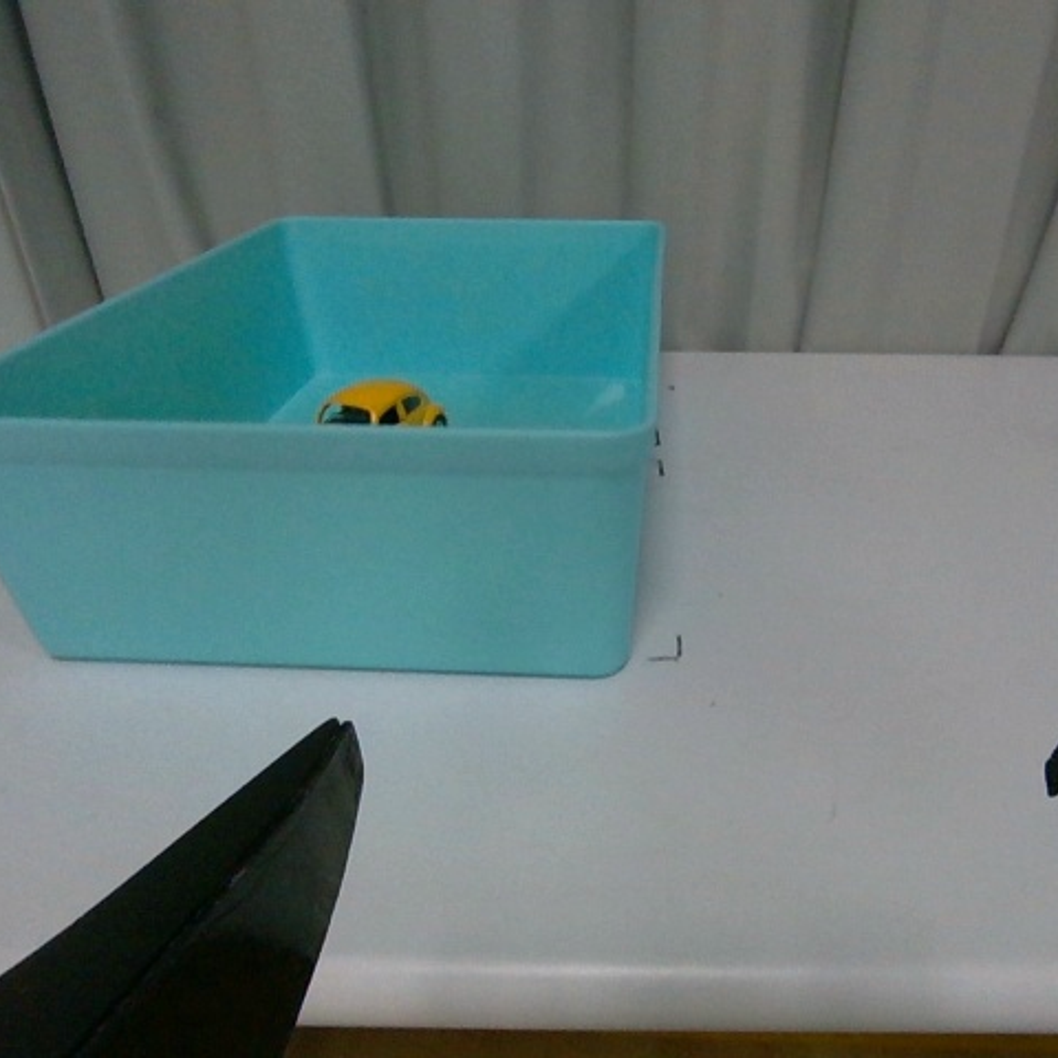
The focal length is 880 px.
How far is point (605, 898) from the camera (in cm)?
26.1
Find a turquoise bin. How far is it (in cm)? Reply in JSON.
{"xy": [338, 541], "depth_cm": 30.2}
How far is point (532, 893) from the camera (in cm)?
26.2
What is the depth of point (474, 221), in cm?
54.9
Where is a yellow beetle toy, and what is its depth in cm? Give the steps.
Pixel: (382, 406)
Edges: (325, 401), (437, 404)
Size in the image = √((437 − 325)² + (404 − 401)²) = 112 px
True size ≈ 6.3 cm
Distance from the camera = focal length × true size ÷ size in the image = 880 × 6.3 ÷ 112 = 49.5 cm
